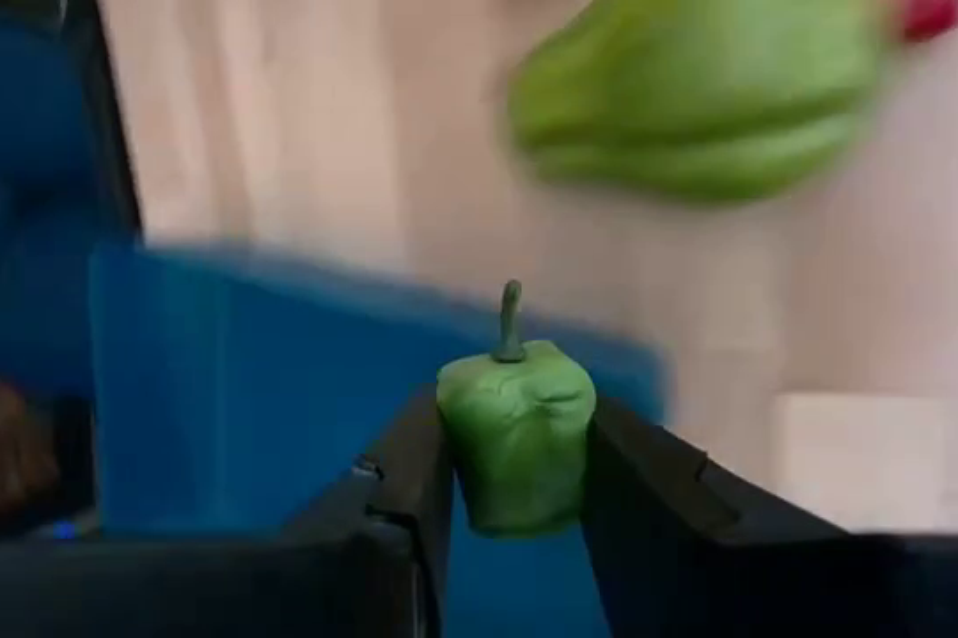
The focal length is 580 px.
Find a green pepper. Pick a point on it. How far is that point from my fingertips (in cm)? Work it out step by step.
Where the fingertips would meet: at (505, 419), depth ≈ 10.9 cm
Green pepper: at (689, 98), depth ≈ 14.8 cm
Forward = object depth - fingertip depth = 14.8 - 10.9 = 3.9 cm
Right of the fingertips ≈ 5.1 cm
Down from the fingertips ≈ -7.6 cm
Total distance = sqrt(forward^2 + right^2 + down^2) = sqrt(3.9^2 + 5.1^2 + (-7.6)^2) = 9.9 cm
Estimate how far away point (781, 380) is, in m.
0.200
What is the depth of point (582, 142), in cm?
17.5
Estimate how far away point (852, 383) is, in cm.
18.9
